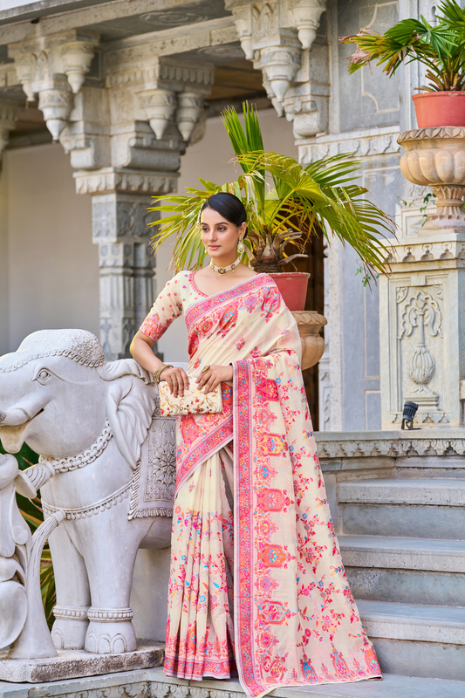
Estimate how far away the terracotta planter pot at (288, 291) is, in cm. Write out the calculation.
Edge pixels: (268, 274), (309, 274)
Real span ~ 15.6 cm
Span in the image = 309 - 268 = 41 px
Focal length ~ 1770 px
Depth = focal length * real span / span in the image = 1770 * 15.6 / 41 = 673.5 cm
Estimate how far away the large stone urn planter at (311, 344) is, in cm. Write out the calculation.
Edge pixels: (301, 310), (311, 367)
Real span ~ 22.6 cm
Span in the image = sqrt((311 - 301)**2 + (367 - 310)**2) = 58 px
Depth = focal length * real span / span in the image = 1770 * 22.6 / 58 = 689.7 cm
